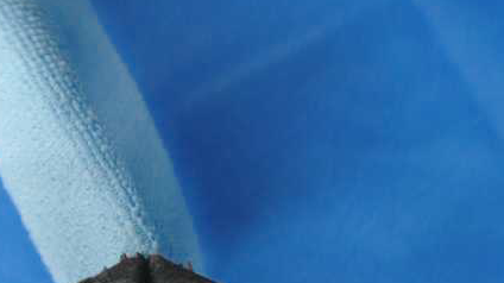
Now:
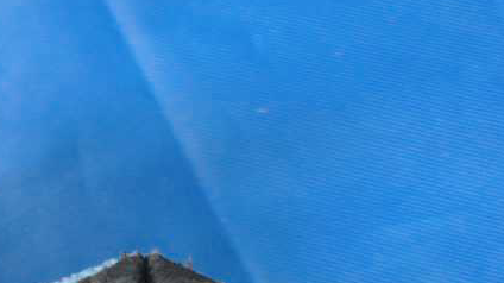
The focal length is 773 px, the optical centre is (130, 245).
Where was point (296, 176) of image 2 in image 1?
out of view
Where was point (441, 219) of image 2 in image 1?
out of view
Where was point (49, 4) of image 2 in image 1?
out of view
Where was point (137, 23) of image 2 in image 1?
out of view
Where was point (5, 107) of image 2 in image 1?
out of view
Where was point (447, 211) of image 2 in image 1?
out of view
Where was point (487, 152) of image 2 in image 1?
out of view
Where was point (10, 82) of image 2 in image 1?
out of view
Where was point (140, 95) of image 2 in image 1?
out of view
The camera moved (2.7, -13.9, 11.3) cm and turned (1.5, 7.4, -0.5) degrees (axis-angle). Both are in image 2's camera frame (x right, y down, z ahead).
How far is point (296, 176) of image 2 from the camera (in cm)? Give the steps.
Same point in image 1: out of view, so can't triangulate
Estimated depth ~ 24.7 cm
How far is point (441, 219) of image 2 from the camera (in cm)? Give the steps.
Same point in image 1: out of view, so can't triangulate
Estimated depth ~ 24.2 cm
